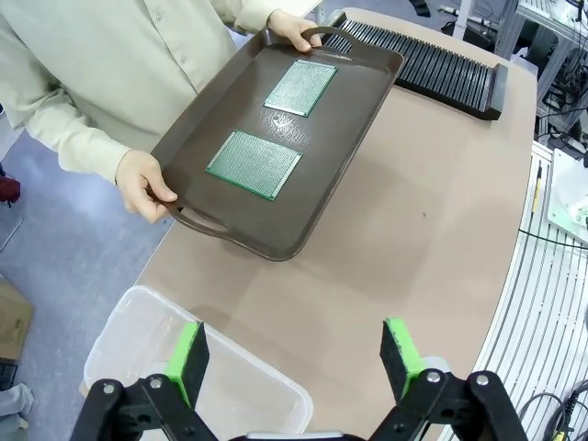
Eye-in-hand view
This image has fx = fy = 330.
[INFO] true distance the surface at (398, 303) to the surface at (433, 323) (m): 0.07
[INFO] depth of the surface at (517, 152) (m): 0.59
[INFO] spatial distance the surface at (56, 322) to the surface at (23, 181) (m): 1.19
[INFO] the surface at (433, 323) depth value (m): 0.49
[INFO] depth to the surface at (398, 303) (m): 0.51
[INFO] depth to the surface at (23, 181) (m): 1.86
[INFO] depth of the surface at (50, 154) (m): 1.91
